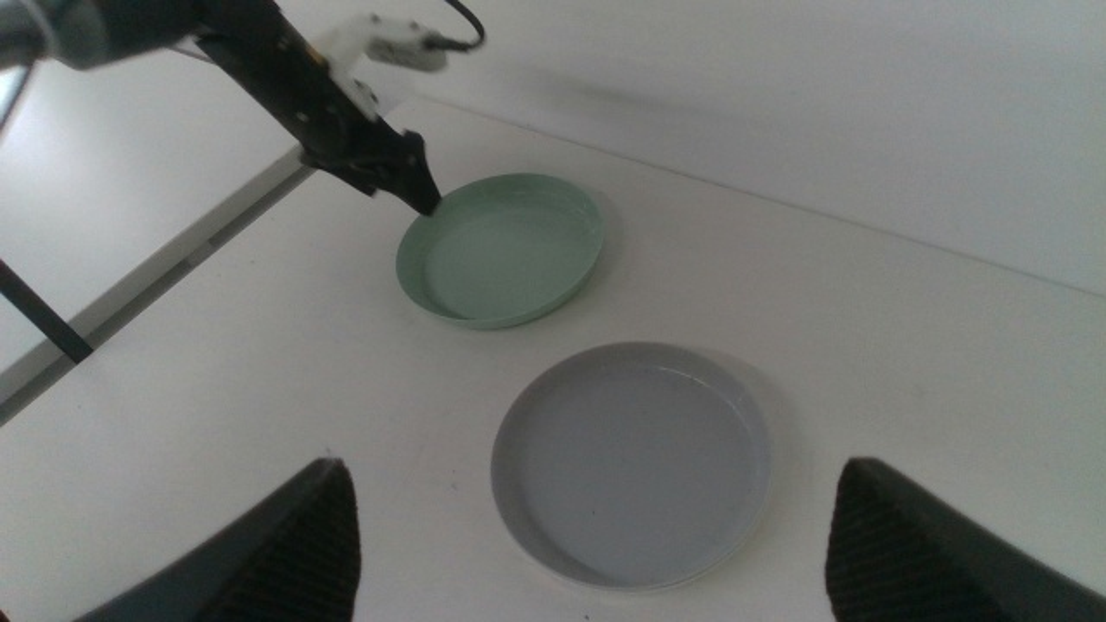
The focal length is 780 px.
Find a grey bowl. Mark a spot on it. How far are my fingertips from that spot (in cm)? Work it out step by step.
Where the fingertips would meet: pixel (589, 525), depth ≈ 11.9 cm
Grey bowl: pixel (631, 465), depth ≈ 52.2 cm
Forward = object depth - fingertip depth = 52.2 - 11.9 = 40.3 cm
Right of the fingertips ≈ 5.3 cm
Down from the fingertips ≈ 6.9 cm
Straight-line distance = √(forward² + right² + down²) = √(40.3² + 5.3² + 6.9²) = 41.2 cm
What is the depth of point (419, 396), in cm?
59.7
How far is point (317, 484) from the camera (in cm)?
10.4
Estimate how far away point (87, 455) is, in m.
0.61
